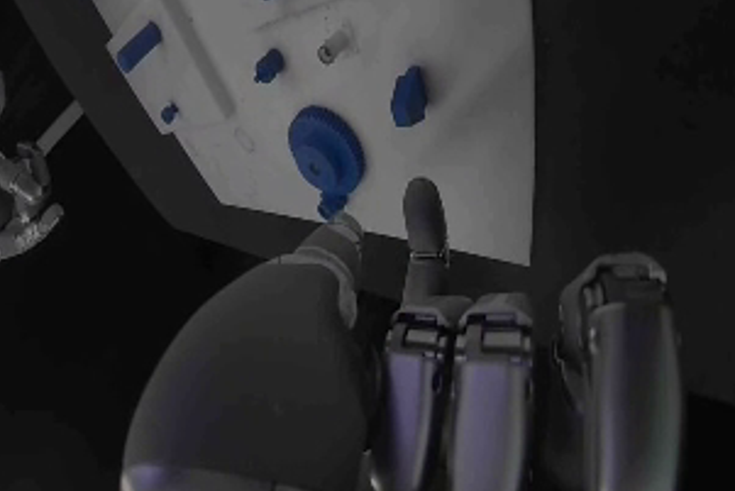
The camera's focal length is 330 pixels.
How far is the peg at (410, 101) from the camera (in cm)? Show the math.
Actual size: about 2.6 cm
Edge pixels: (410, 67), (410, 125)
Size in pixels = 125 - 67 = 58 px
Distance from the camera = focal length * actual size / size in pixels = 330 * 2.6 / 58 = 14.8 cm
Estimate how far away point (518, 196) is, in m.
0.182
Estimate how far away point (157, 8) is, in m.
0.194
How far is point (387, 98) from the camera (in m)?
0.183
